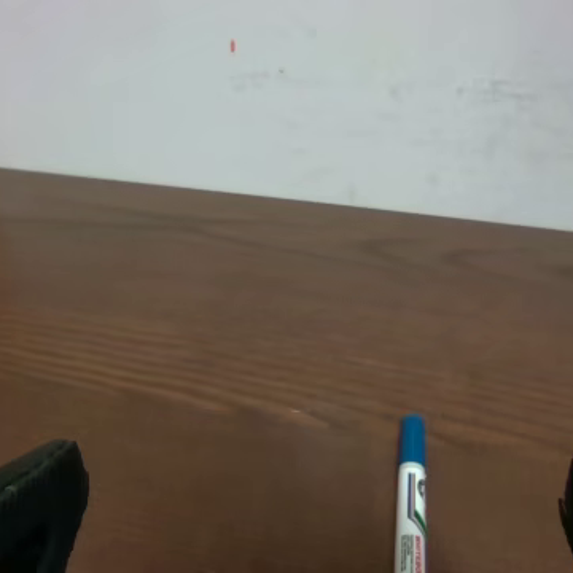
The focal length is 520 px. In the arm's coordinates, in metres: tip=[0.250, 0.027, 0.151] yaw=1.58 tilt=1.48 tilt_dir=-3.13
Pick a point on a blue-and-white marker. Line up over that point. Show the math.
Blue-and-white marker: at (409, 526)
Where the gripper would land: below the picture
Offset right in the picture ≈ 0.053 m
Offset up in the picture ≈ 0.090 m
Picture right, in the arm's axes = (cos(yaw), sin(yaw)) = (cos(1.58), sin(1.58)) = (-0.009, 1.000)
Picture up, in the arm's axes = (-sin(yaw), cos(yaw)) = (-1.000, -0.009)
Move = offset right * picture right + offset up * picture up = 0.053 * (-0.009, 1.000) + 0.090 * (-1.000, -0.009) = (-0.090, 0.052) m
Target = tip + move = (0.250, 0.027) + (-0.090, 0.052) = (0.160, 0.079) m
Distance to move = sqrt((-0.090)^2 + 0.052^2) = 0.104 m
Lined up before moving (within 0.02 m)? 0.104 >= 0.02, so no
